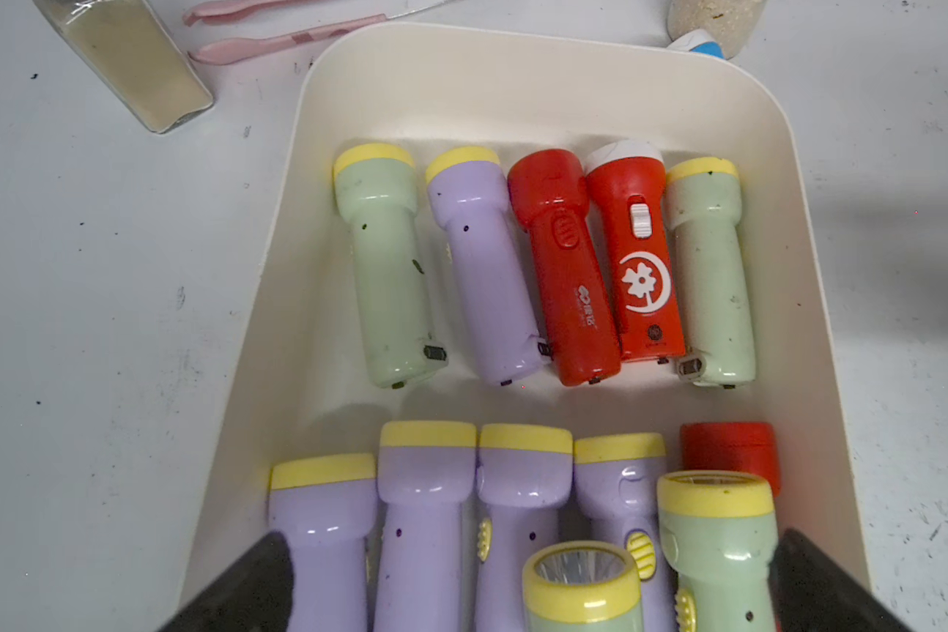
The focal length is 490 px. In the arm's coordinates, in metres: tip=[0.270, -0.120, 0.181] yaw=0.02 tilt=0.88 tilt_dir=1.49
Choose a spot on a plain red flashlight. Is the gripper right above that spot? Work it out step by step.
Plain red flashlight: at (543, 179)
Spot straight below the gripper: (493, 521)
Error right in the image ≈ 0.023 m
Error up in the image ≈ 0.161 m
Image right, in the arm's axes = (cos(yaw), sin(yaw)) = (cos(0.02), sin(0.02)) = (1.000, 0.020)
Image up, in the arm's axes = (-sin(yaw), cos(yaw)) = (-0.020, 1.000)
Move = error right × image right + error up × image up = 0.023 × (1.000, 0.020) + 0.161 × (-0.020, 1.000) = (0.020, 0.161) m
Target = tip + move = (0.270, -0.120) + (0.020, 0.161) = (0.290, 0.041) m
Length of the move = √(0.020² + 0.161²) = 0.162 m
Lined up (within 0.02 m)? 0.162 ≥ 0.02, so no
